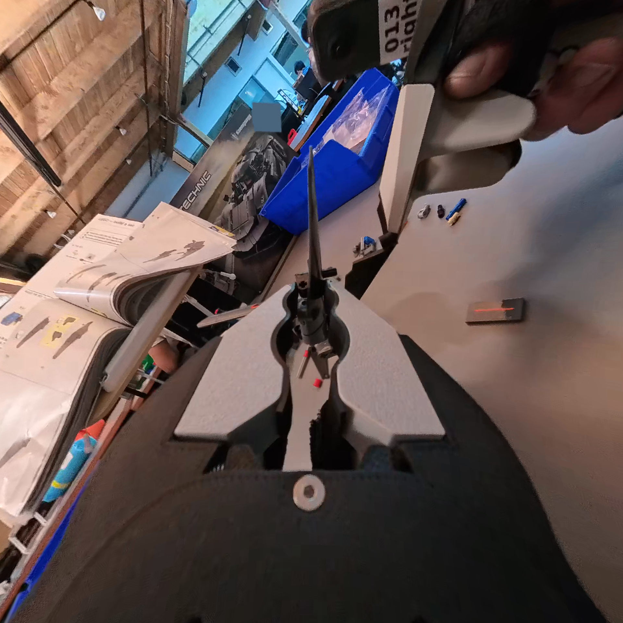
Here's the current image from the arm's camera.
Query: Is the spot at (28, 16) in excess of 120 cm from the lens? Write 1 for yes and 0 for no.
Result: 1
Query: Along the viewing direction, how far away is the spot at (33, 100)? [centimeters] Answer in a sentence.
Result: That's 334.3 cm.
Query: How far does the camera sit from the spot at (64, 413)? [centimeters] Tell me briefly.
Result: Roughly 32.3 cm.
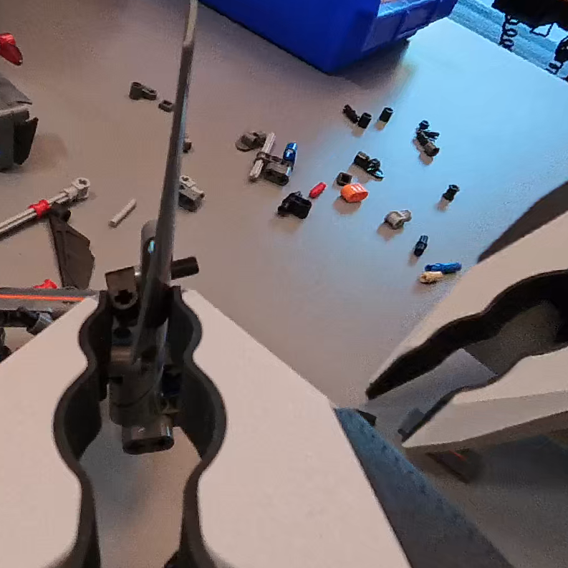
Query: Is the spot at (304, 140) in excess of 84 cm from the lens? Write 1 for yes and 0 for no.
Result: 0
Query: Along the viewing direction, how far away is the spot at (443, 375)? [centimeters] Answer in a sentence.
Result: That's 28.9 cm.
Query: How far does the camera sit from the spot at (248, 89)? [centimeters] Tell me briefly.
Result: Roughly 43.9 cm.
